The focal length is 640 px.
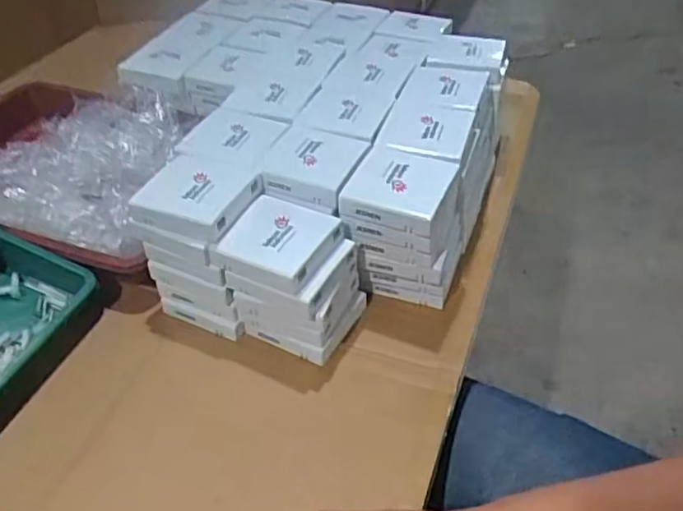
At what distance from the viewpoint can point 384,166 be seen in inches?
22.59

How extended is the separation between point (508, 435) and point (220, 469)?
241 millimetres

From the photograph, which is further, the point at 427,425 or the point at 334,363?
the point at 334,363

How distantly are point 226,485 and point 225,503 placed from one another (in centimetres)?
1.3

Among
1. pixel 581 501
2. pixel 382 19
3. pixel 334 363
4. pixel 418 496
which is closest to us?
pixel 581 501

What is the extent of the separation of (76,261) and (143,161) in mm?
141

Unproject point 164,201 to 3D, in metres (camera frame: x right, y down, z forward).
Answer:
(-0.150, -0.046, 0.544)

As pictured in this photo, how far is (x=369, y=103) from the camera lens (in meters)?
0.653

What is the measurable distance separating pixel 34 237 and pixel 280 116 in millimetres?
265

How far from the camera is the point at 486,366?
1521mm

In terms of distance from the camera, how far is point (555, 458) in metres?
0.487

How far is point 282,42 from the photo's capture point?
0.783 metres

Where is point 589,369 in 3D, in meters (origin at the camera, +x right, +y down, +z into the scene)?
(0.609, 0.280, 1.572)

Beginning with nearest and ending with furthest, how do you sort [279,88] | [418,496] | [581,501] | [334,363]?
[581,501]
[418,496]
[334,363]
[279,88]

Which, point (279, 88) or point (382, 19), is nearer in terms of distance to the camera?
point (279, 88)

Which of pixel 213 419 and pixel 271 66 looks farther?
pixel 271 66

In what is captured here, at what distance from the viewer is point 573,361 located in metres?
1.576

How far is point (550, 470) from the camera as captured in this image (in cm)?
48.1

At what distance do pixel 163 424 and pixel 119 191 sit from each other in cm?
25.2

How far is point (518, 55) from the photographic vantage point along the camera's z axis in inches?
86.24

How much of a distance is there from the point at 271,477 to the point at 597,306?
1.308 meters

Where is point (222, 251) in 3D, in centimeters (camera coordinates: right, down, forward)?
(-9.9, -0.3, 53.2)

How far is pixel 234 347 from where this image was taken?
0.592m
